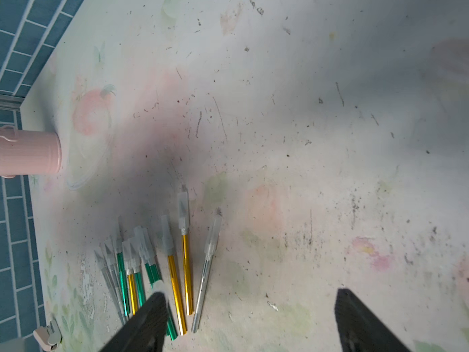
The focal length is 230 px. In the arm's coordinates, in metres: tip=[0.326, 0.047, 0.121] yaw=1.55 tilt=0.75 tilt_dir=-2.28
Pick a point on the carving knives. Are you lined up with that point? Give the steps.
Carving knives: at (186, 269)
Where the gripper would land if it went straight down: (326, 235)
Error right in the image ≈ -0.165 m
Error up in the image ≈ -0.066 m
Image right, in the arm's axes = (cos(yaw), sin(yaw)) = (cos(1.55), sin(1.55)) = (0.021, 1.000)
Image up, in the arm's axes = (-sin(yaw), cos(yaw)) = (-1.000, 0.021)
Move = error right * image right + error up * image up = -0.165 * (0.021, 1.000) + (-0.066) * (-1.000, 0.021) = (0.063, -0.166) m
Goal = tip + move = (0.326, 0.047) + (0.063, -0.166) = (0.389, -0.119) m
Length of the move = sqrt(0.063^2 + (-0.166)^2) = 0.178 m
Lined up (within 0.02 m)? 0.178 >= 0.02, so no
